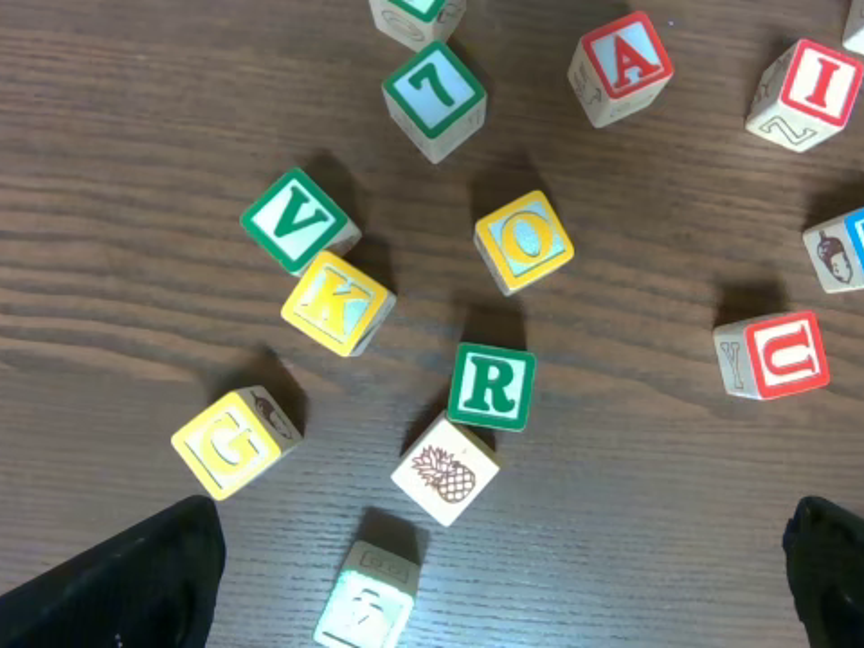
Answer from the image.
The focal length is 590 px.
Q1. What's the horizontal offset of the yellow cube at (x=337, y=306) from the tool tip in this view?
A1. left: 0.060 metres

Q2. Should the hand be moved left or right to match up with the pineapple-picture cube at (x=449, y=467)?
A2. left

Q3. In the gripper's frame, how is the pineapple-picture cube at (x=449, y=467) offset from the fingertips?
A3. left: 0.018 metres, then down: 0.071 metres, then forward: 0.101 metres

